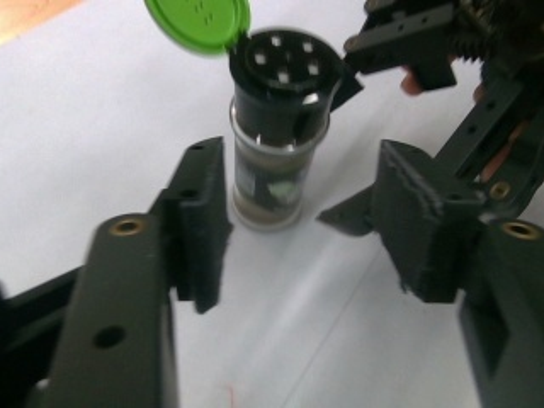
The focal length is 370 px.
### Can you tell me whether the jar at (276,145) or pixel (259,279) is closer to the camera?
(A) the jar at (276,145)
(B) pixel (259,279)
(A) the jar at (276,145)

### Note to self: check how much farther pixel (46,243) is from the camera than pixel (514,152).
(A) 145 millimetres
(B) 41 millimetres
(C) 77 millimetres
(C) 77 millimetres

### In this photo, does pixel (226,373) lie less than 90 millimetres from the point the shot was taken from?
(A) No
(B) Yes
(A) No

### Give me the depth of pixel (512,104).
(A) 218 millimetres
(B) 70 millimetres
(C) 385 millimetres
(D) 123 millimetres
(D) 123 millimetres

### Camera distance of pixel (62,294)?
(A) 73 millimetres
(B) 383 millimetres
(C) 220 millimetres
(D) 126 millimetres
(A) 73 millimetres

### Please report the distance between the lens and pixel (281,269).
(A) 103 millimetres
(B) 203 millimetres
(B) 203 millimetres

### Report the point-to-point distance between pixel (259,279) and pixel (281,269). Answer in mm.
13 millimetres

